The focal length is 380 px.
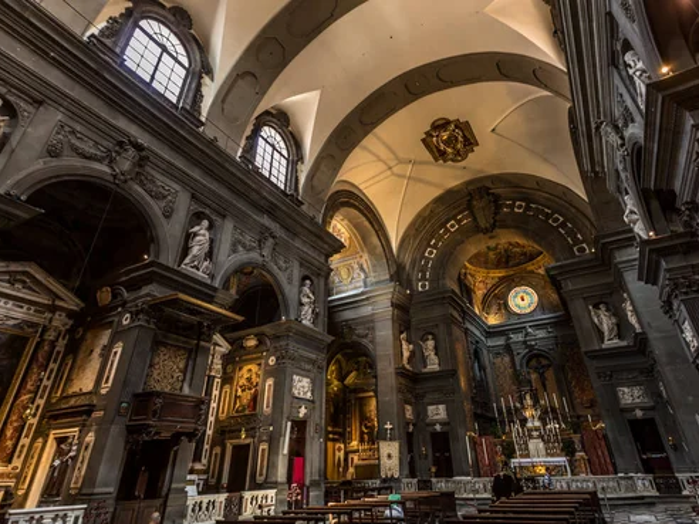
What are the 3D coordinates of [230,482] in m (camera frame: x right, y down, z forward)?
(-3.19, 5.90, 10.20)

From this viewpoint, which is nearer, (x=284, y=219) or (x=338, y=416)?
(x=284, y=219)

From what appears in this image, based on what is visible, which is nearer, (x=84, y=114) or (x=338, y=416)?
(x=84, y=114)

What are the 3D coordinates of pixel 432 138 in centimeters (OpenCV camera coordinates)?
(336, -502, 1551)

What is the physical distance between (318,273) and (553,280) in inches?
391

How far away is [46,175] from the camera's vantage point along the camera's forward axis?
6101mm

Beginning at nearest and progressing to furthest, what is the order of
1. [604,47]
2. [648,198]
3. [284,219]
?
1. [604,47]
2. [648,198]
3. [284,219]

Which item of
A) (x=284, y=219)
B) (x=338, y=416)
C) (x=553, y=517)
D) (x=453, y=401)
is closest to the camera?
(x=553, y=517)

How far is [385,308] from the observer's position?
15.9 meters

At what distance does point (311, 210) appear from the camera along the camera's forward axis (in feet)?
42.0

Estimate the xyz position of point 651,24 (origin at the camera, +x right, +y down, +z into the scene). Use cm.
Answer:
(363, -285, 462)

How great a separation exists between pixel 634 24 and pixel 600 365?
1188 cm

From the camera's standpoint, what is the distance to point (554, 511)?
15.1 ft

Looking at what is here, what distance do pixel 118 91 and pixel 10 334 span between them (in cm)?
544

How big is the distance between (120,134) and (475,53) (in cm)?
1046

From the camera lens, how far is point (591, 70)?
6.92m

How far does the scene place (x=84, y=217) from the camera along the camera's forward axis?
8.62 meters

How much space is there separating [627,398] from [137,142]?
15848 millimetres

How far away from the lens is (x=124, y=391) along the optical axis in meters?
6.36

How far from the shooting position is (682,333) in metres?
7.48

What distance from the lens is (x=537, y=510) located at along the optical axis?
486cm

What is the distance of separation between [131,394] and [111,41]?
7.00 meters

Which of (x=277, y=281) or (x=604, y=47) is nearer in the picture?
(x=604, y=47)
